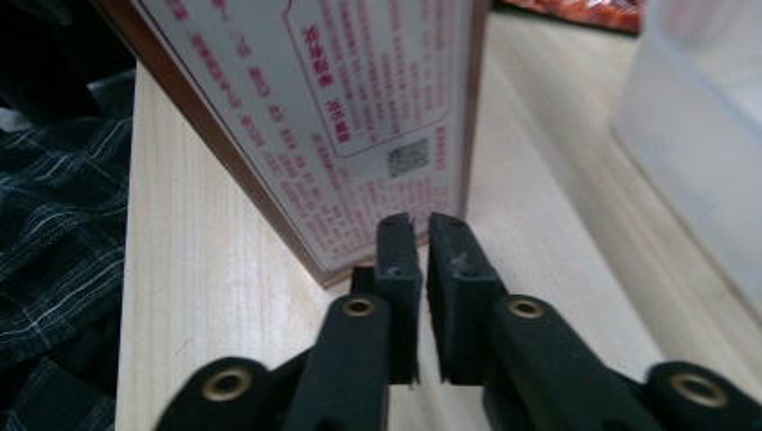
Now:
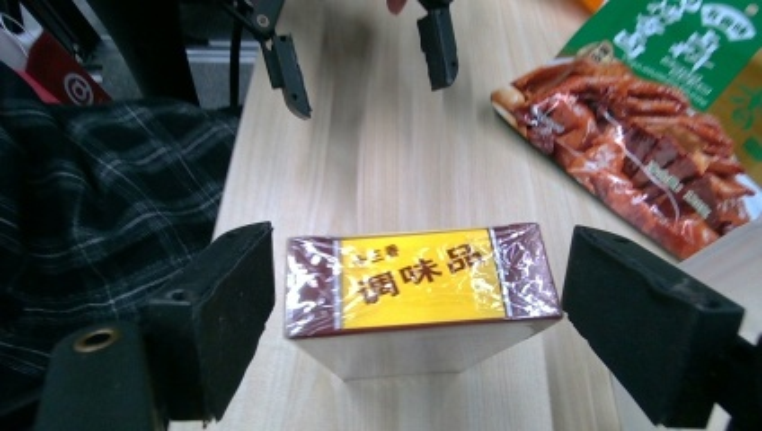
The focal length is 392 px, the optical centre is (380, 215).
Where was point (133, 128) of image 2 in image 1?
[25, 149]
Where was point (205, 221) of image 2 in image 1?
hidden
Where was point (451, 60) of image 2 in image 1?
out of view
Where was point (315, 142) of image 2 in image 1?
hidden
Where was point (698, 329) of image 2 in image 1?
on the gripper
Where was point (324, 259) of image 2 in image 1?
moved
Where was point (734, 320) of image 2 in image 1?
on the gripper
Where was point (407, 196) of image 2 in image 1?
hidden
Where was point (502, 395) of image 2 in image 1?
[523, 236]
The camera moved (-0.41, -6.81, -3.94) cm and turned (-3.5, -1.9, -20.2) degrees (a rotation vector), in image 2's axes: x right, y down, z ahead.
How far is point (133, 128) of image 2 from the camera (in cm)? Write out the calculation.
Match in image 1: (25, 149)
Lens distortion: small
Corrected for the turn = (25, 149) rotated by (3.5, 1.9, 20.2) degrees = (88, 10)
Shift in y = 10 - 128 = -118 px
Pixels from centre = 10 - 215 = -205 px
Depth = (focal length × move down - pixels from centre × move ahead) / shift = (392 × (-6.81) - (-205) × (-3.94)) / (-118) = (-2669.52 - 807.7) / (-118) = -3477.22 / (-118) = 29.5 cm
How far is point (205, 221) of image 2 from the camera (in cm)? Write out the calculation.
Match in image 1: hidden, so can't triangulate
Estimated depth ≈ 27.6 cm
